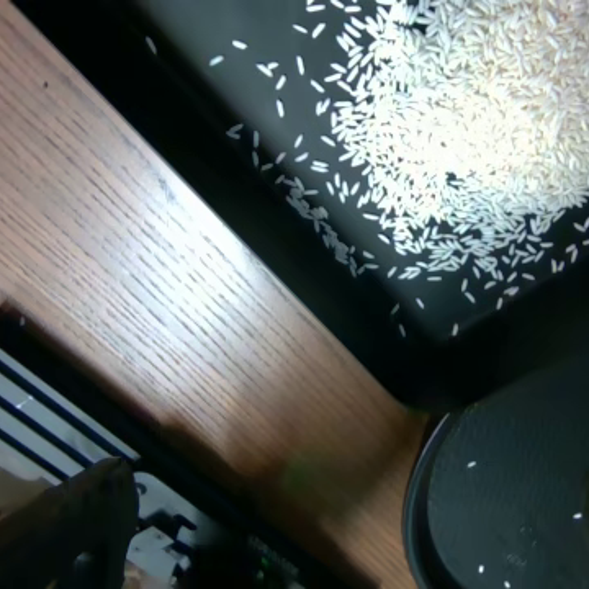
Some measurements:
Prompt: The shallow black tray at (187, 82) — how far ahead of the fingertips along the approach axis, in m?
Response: About 0.157 meters, forward only.

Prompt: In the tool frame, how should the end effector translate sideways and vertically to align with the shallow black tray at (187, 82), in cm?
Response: Move 7.0 centimeters to the left and 5.7 centimeters up.

